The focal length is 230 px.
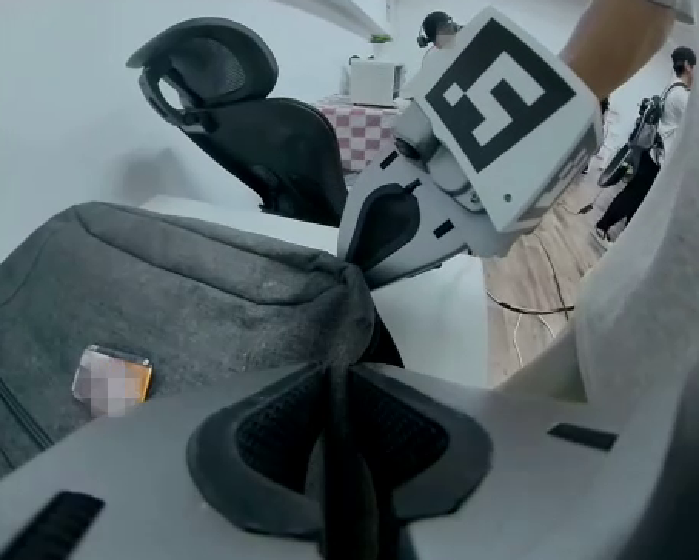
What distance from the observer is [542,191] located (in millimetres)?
69

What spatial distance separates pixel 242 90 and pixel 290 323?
35.9 centimetres

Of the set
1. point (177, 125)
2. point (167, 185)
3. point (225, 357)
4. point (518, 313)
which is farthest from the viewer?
point (518, 313)

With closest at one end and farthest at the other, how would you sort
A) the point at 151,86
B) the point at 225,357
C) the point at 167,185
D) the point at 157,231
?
the point at 225,357 → the point at 157,231 → the point at 151,86 → the point at 167,185

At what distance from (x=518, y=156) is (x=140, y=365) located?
0.24 metres

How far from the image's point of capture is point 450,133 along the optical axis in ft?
0.29

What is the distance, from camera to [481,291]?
0.754 feet

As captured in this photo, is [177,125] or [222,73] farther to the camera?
[177,125]

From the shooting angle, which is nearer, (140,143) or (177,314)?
(177,314)

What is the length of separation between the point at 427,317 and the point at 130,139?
76.1cm

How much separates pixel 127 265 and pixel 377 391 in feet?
0.69

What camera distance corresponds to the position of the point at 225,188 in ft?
2.59

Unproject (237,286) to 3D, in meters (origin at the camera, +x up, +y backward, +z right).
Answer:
(-0.006, -0.150, -0.077)

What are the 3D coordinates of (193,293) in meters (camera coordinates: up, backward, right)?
(-0.012, -0.147, -0.111)

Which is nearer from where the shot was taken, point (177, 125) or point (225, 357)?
point (225, 357)

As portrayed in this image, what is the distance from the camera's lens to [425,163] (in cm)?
11.9

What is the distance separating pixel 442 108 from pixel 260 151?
44.0 centimetres

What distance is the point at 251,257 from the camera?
15.7 cm

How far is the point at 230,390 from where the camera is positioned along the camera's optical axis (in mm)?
73

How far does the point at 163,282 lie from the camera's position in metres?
0.15

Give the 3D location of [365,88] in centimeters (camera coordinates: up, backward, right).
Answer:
(106.1, -104.1, 10.8)

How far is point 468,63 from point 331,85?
194.1 cm

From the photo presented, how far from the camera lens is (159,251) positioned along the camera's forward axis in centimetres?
15.6
